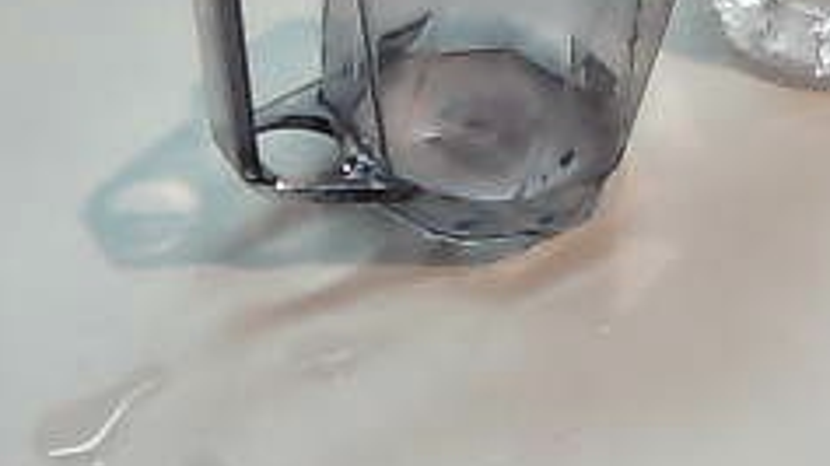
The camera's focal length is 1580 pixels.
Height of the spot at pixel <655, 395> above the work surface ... 0.0 centimeters
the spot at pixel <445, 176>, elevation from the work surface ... 2.1 centimeters
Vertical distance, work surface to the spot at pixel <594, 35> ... 6.1 centimeters
